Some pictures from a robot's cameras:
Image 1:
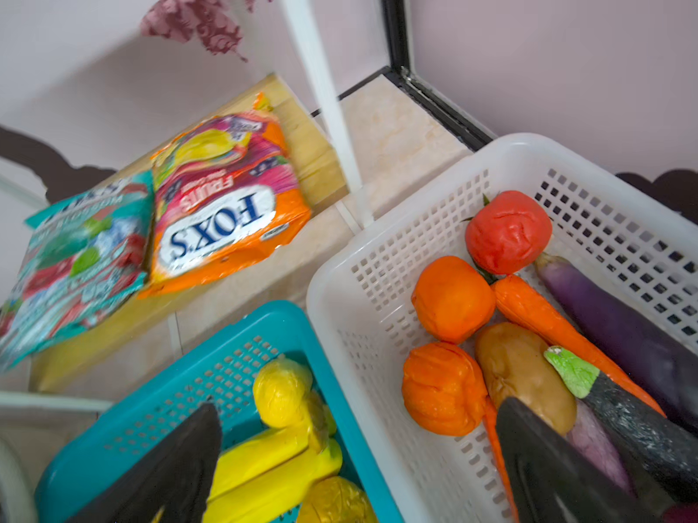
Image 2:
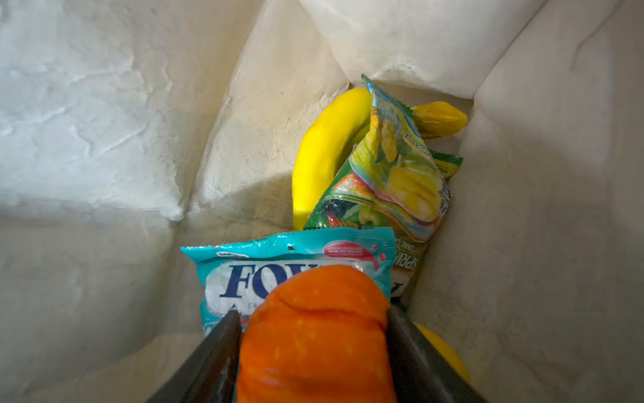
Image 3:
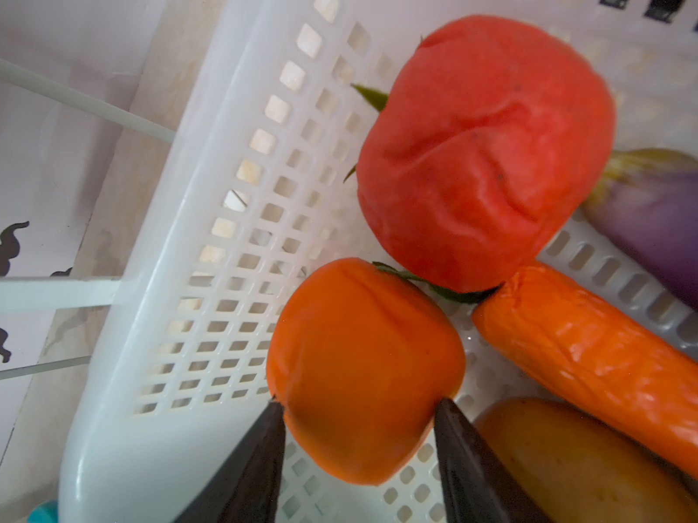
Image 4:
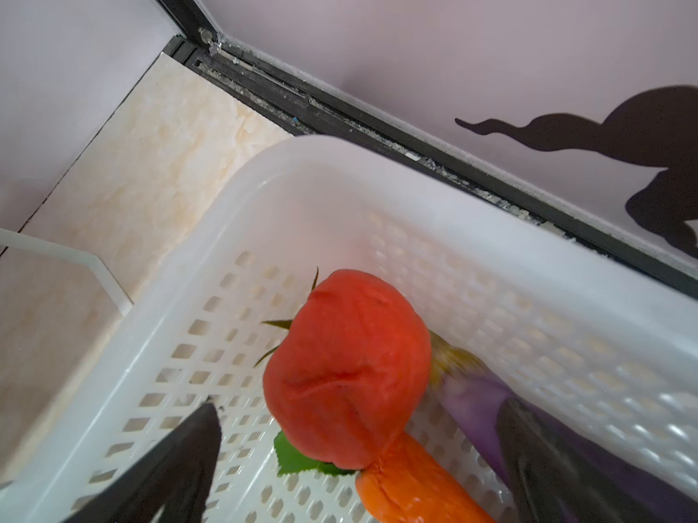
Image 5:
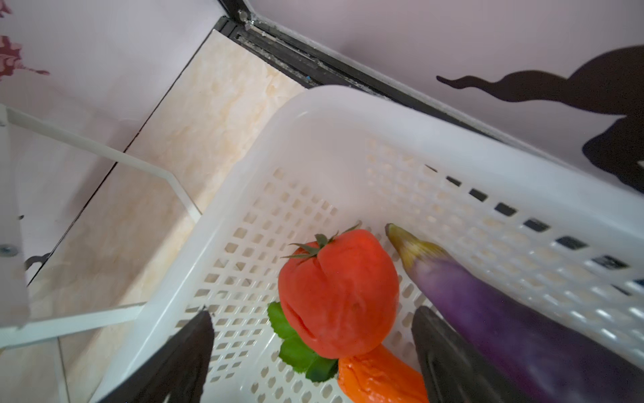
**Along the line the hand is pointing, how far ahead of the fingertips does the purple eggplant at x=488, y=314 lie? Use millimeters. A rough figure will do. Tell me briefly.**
17 mm forward.

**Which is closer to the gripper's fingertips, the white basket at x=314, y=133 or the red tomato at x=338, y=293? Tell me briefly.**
The red tomato sits closer.

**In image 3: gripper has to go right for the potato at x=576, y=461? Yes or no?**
yes

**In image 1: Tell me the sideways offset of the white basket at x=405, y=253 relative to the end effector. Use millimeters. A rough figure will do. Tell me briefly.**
It's 52 mm to the right.

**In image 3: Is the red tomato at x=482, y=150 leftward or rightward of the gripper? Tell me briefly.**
Right, that's it.

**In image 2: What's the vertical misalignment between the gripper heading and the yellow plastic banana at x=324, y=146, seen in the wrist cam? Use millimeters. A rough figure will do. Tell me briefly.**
A correction of 39 mm up.

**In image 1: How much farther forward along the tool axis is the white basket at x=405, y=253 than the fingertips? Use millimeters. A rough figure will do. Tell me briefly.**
I'd say 203 mm.

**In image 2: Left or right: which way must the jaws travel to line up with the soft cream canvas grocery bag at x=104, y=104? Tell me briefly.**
Easy: left.

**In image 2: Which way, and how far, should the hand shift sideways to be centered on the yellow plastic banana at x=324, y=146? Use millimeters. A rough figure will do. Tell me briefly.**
About 11 mm to the right, I think.

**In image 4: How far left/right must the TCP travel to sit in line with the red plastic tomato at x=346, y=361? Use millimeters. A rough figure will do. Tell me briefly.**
About 3 mm to the left, I think.

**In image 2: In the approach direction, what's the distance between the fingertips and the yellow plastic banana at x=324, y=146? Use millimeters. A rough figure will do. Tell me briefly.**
Roughly 104 mm ahead of the tips.

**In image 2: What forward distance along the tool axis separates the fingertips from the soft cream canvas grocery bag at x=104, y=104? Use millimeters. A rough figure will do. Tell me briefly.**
Approximately 41 mm.

